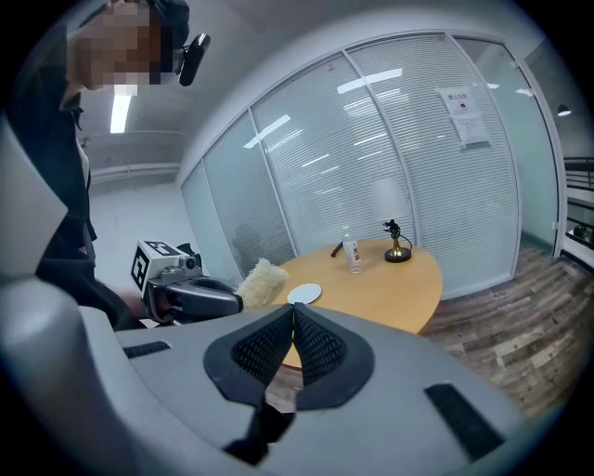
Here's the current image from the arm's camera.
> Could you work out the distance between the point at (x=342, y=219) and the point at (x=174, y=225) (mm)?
I'd say 2966 mm.
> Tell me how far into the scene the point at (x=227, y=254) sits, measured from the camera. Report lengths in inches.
Roughly 81 in from the viewpoint.
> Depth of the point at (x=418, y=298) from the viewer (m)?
Approximately 0.34 m.
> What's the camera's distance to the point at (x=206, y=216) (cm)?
Around 207 cm.
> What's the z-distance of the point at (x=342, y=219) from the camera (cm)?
Maybe 118 cm.
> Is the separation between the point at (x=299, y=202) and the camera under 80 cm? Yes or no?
no
